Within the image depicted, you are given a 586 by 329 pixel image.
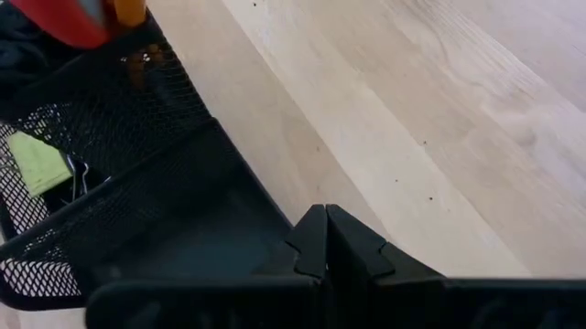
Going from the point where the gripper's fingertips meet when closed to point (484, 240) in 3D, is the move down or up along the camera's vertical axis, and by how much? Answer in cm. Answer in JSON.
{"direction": "down", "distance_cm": 2.0}

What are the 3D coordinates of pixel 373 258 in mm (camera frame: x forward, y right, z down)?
(64, 17, 20)

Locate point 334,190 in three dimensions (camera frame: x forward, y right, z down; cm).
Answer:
(16.6, 2.3, 1.4)

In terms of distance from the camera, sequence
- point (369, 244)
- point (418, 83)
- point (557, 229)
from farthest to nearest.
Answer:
point (418, 83) > point (557, 229) > point (369, 244)

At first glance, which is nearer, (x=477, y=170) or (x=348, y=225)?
(x=348, y=225)

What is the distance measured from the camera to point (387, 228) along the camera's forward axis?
15.7 cm

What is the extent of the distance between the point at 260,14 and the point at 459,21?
14.2 cm

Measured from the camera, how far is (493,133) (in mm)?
173

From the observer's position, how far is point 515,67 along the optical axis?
18.9cm

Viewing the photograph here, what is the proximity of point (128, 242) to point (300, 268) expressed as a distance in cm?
14.0

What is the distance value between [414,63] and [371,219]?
11.0 centimetres

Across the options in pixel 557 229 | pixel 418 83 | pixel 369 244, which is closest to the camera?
pixel 369 244

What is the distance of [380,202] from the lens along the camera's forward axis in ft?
0.532

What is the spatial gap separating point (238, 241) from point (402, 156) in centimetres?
10.4

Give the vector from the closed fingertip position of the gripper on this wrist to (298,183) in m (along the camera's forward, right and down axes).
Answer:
(0.060, -0.008, -0.009)

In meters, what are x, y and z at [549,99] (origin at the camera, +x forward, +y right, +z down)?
(0.179, 0.156, -0.041)

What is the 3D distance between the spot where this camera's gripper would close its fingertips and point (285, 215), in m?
0.057

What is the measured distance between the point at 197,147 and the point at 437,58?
0.537 feet

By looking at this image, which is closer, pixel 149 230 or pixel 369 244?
pixel 369 244

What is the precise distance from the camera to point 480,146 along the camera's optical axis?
6.71 inches

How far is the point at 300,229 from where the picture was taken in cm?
8.2

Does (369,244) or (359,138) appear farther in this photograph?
(359,138)

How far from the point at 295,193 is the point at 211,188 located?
4.9 centimetres

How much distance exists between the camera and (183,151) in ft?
0.475

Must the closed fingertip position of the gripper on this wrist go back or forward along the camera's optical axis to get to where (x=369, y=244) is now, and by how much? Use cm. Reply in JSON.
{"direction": "back", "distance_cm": 3.8}

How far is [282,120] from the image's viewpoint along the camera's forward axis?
18.5 centimetres

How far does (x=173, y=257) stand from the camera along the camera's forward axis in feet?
0.529
